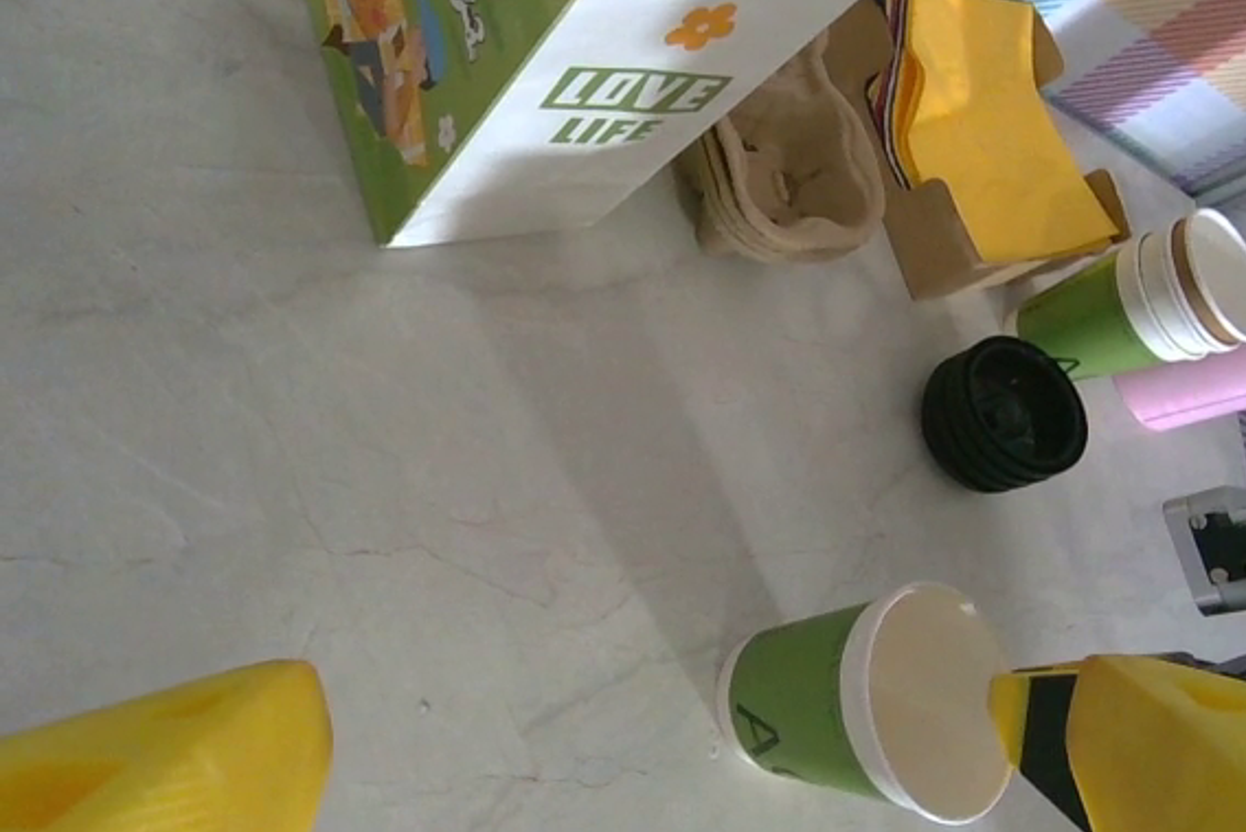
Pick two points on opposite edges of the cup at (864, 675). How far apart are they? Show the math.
Physical size ~ 7.0 cm
Endpoints: (864, 604), (864, 795)
Size in the image = 795 - 604 = 191 px
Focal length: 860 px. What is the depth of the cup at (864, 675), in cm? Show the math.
Distance = focal length * physical size / size in the image = 860 * 7.0 / 191 = 31.5 cm
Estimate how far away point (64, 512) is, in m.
0.28
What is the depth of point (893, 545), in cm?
49.4
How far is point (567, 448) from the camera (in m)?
0.39
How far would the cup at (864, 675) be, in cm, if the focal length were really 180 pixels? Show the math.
Distance = focal length * physical size / size in the image = 180 * 7.0 / 191 = 6.6 cm
